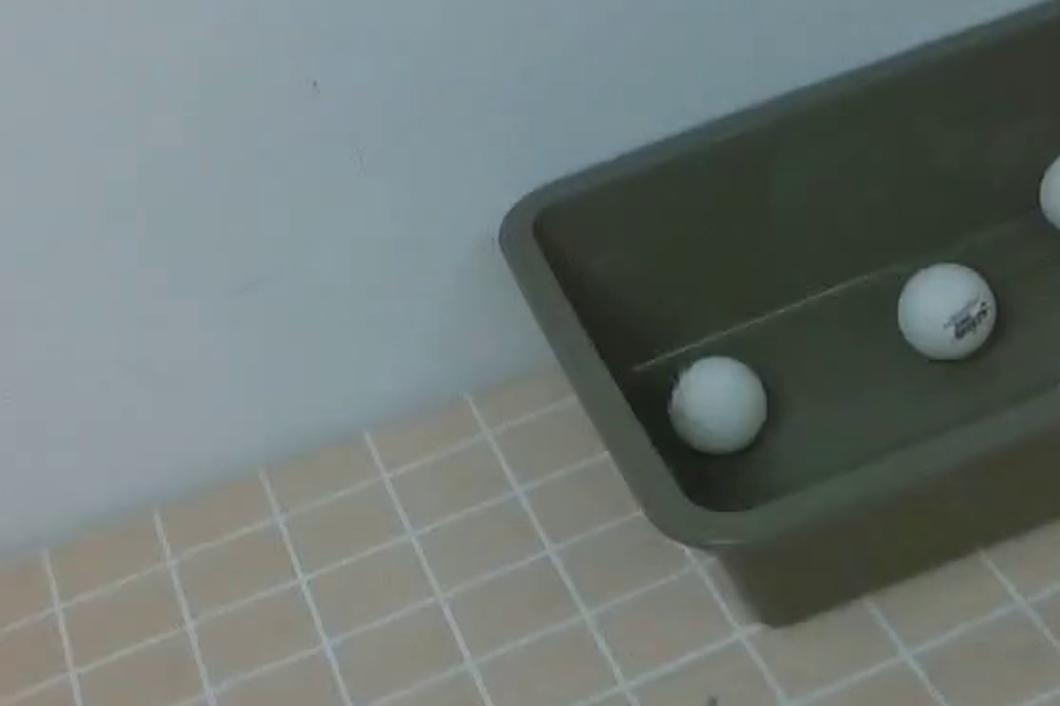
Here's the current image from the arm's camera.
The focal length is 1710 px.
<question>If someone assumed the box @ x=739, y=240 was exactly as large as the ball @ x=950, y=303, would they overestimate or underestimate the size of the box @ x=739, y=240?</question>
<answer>underestimate</answer>
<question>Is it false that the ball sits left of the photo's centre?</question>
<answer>yes</answer>
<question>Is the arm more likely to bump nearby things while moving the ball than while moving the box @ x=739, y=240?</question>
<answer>no</answer>
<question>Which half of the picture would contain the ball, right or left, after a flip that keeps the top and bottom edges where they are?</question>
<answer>left</answer>
